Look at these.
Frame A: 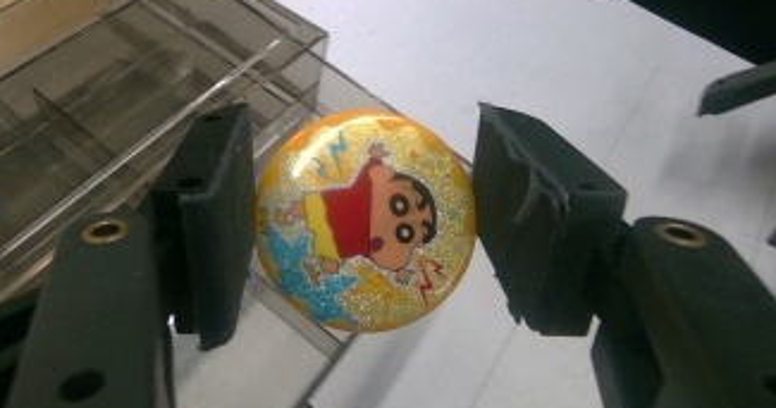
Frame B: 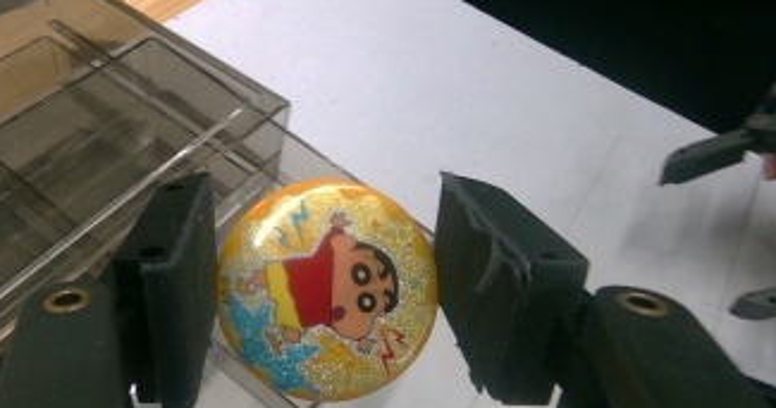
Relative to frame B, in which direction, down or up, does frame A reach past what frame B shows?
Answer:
down
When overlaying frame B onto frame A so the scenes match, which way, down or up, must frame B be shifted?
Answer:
up
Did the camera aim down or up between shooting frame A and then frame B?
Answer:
up
